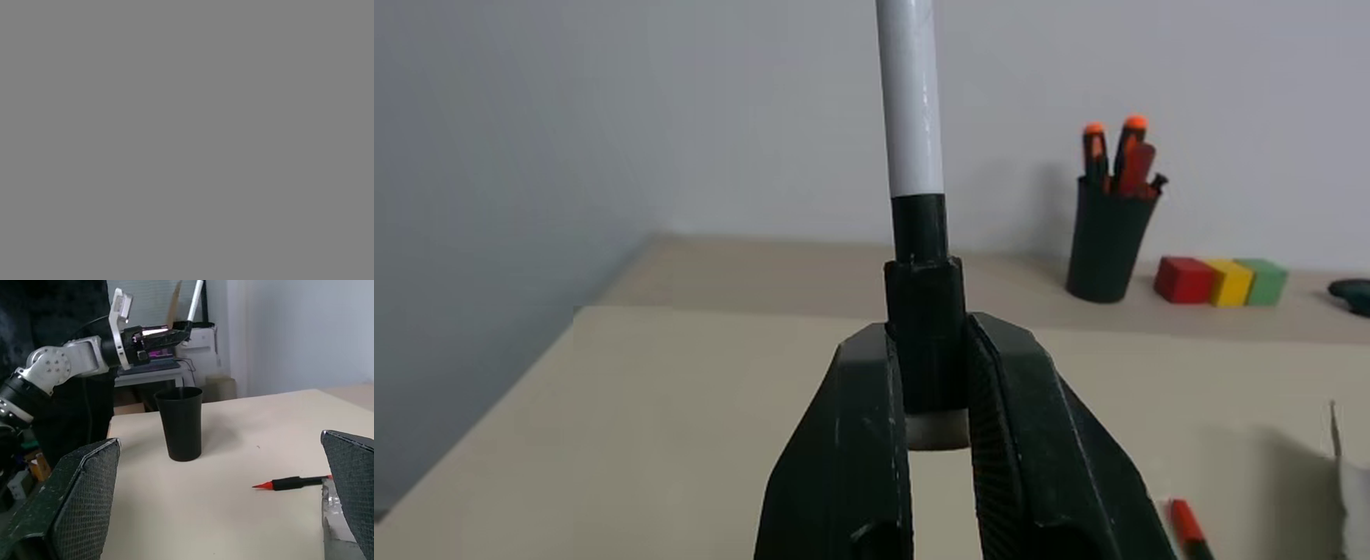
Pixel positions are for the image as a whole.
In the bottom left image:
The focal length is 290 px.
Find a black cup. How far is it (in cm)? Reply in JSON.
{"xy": [183, 421], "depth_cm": 46.4}
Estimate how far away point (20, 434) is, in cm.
42.1
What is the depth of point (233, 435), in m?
0.579
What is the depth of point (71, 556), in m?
0.062
